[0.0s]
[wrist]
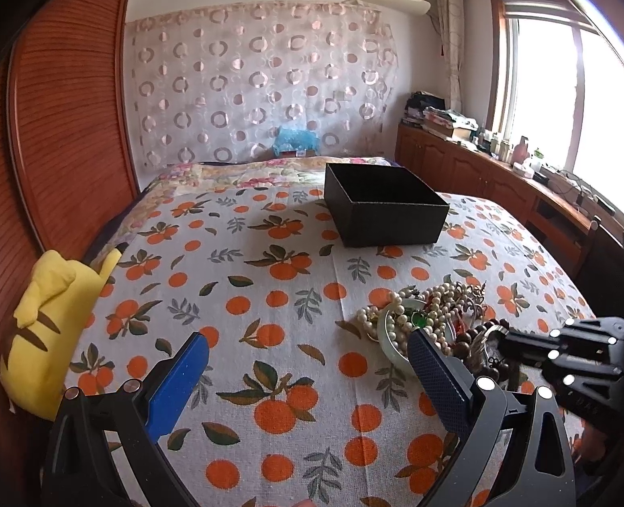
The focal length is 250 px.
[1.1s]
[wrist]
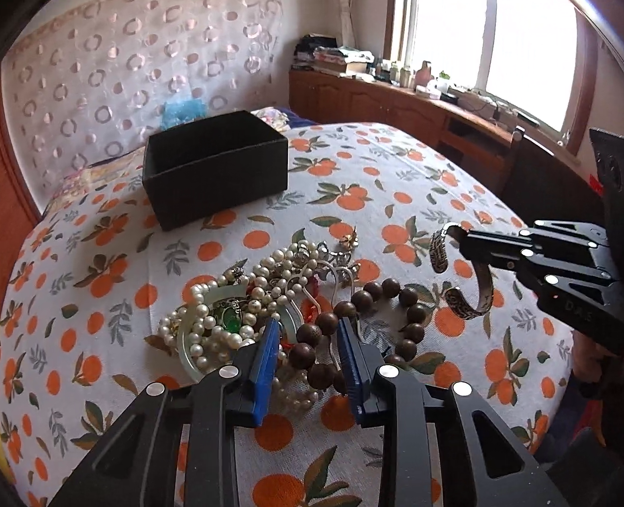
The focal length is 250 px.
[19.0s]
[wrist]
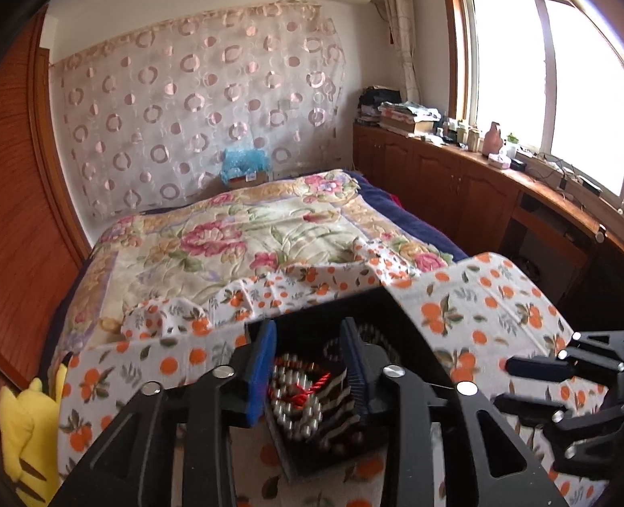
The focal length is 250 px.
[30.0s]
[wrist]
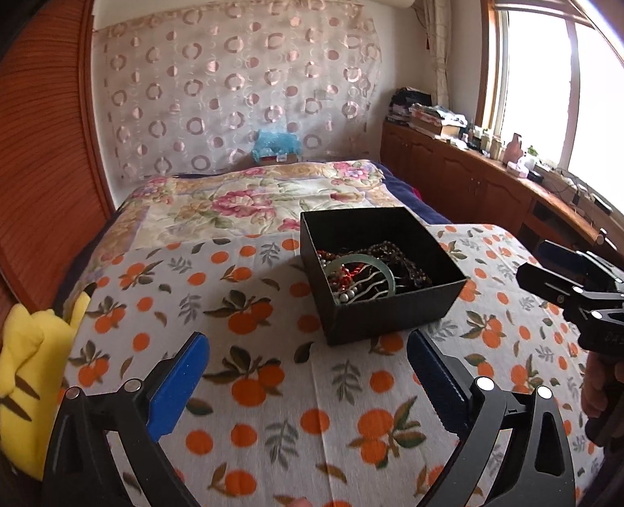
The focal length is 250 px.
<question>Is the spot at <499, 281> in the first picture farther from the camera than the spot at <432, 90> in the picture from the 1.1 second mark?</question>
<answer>No</answer>
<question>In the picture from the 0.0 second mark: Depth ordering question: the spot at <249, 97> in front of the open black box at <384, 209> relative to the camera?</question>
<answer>No</answer>
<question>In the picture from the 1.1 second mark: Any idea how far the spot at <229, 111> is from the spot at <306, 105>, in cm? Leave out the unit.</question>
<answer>65.9</answer>
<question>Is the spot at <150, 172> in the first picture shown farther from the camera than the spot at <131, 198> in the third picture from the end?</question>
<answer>Yes</answer>
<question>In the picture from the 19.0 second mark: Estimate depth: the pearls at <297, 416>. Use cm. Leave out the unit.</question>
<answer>15.8</answer>
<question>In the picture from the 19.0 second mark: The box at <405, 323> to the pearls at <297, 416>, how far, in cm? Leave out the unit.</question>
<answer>11.4</answer>
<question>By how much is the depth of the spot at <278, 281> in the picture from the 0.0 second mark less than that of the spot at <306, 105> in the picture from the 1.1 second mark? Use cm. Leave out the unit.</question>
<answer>161.7</answer>
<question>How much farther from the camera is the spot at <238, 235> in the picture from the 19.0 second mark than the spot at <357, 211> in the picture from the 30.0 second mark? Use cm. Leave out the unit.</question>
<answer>66.5</answer>
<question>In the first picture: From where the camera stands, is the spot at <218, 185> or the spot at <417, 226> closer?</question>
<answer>spot at <417, 226></answer>
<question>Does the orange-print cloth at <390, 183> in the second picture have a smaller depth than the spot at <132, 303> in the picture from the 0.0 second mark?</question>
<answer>No</answer>
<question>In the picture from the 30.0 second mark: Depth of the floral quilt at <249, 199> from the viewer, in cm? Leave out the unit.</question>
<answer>104.3</answer>
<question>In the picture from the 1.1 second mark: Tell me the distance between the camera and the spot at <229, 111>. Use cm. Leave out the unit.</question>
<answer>174.6</answer>
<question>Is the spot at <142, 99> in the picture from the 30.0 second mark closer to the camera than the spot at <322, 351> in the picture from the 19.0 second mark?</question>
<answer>No</answer>
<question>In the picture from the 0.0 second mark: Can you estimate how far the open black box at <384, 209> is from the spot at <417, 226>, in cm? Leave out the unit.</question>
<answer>5.3</answer>
